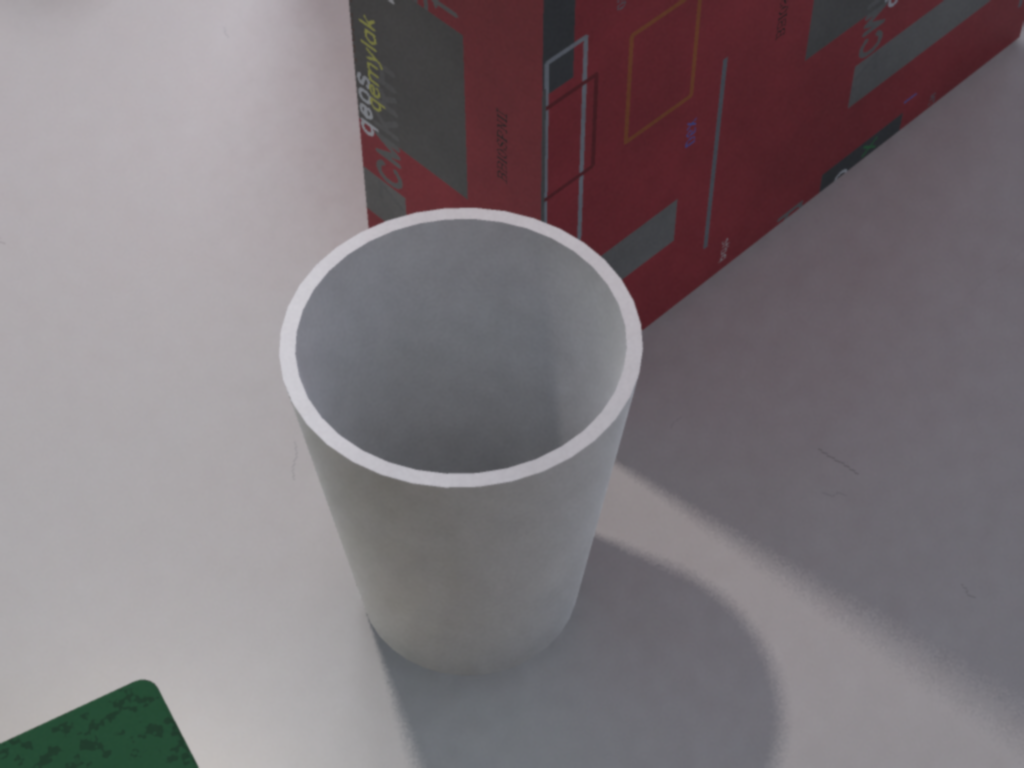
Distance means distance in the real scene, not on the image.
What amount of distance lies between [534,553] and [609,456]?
2.4cm

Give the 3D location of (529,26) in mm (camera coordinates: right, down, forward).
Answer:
(3, -69, 384)

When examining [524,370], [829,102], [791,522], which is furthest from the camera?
[829,102]

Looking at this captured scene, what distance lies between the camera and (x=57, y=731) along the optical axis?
382 mm

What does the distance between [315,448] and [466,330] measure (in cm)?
5.9

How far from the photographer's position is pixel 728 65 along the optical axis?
443mm

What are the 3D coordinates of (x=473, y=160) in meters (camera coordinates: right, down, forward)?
(-0.008, -0.048, 0.429)

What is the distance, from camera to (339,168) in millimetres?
525

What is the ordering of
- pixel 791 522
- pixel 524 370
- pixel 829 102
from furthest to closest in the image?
pixel 829 102, pixel 791 522, pixel 524 370

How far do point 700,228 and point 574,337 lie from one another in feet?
0.277

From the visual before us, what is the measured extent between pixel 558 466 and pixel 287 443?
123 mm

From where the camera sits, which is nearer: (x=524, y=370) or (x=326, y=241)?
(x=524, y=370)

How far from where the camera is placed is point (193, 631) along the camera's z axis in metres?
0.437

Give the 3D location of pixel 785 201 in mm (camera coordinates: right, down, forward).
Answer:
(69, -46, 506)

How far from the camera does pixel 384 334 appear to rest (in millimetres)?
414

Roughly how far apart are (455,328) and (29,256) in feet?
0.465

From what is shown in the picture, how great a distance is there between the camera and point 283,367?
37.6 cm

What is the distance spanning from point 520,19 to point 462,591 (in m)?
0.112

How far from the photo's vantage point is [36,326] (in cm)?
49.2

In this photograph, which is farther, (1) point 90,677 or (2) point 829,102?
(2) point 829,102

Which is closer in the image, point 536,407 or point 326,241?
point 536,407

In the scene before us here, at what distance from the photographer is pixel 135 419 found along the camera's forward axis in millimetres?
474

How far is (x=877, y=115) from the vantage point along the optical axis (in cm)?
51.6
